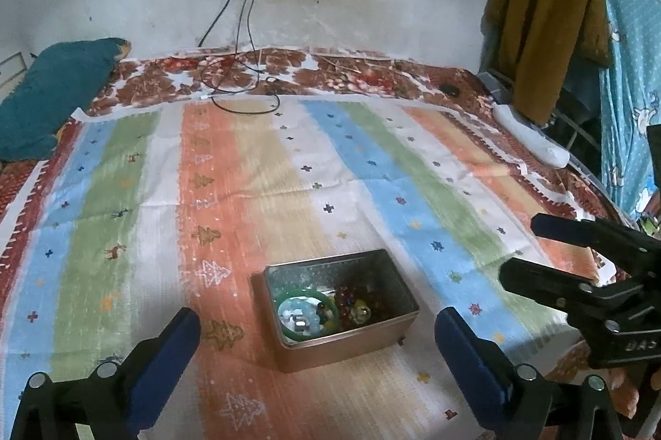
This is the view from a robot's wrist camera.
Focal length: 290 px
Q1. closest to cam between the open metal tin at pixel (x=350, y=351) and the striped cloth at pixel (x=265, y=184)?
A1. The open metal tin

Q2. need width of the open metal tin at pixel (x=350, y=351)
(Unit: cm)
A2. 11.0 cm

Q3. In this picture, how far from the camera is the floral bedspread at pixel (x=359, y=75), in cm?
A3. 95.0 cm

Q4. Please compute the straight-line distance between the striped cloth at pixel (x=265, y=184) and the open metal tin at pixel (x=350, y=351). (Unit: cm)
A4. 31.1 cm

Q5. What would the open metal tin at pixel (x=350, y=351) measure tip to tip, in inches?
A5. 6.4 in

